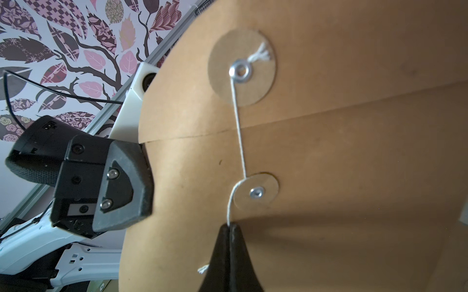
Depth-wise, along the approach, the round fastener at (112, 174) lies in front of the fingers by 1.0 inches.
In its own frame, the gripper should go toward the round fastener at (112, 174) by 3.0 inches left and 0.8 inches up.
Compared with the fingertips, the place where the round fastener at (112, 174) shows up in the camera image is higher.
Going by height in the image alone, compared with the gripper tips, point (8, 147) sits higher.
